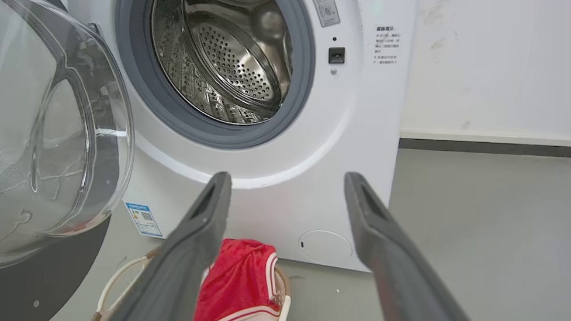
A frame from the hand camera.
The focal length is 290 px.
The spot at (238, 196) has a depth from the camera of 587 mm.
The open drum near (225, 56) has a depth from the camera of 855 mm.
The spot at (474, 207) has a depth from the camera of 804 mm.
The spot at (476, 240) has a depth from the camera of 716 mm.
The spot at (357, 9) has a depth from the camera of 369 mm.
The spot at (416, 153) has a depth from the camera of 1051 mm.
